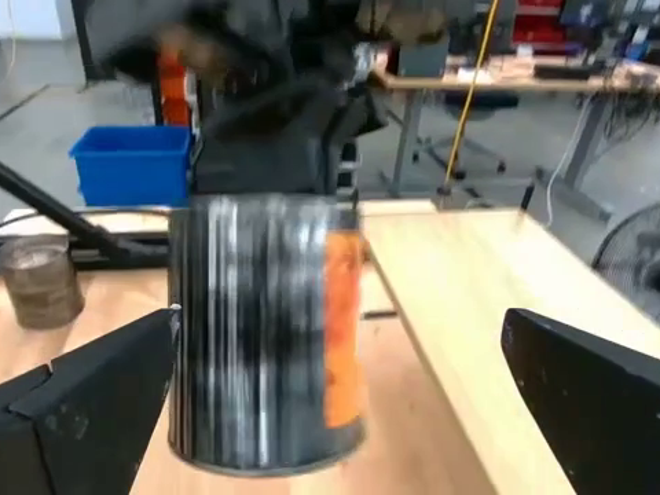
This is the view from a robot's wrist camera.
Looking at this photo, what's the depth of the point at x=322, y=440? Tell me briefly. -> Looks like 143 millimetres.
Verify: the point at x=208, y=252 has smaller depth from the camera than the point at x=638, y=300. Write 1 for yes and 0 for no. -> 1
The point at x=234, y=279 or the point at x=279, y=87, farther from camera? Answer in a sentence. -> The point at x=279, y=87 is deeper.
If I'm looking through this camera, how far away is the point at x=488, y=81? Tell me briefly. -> 2170 millimetres from the camera.
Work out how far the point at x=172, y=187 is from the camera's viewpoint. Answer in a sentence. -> I'd estimate 2165 millimetres.
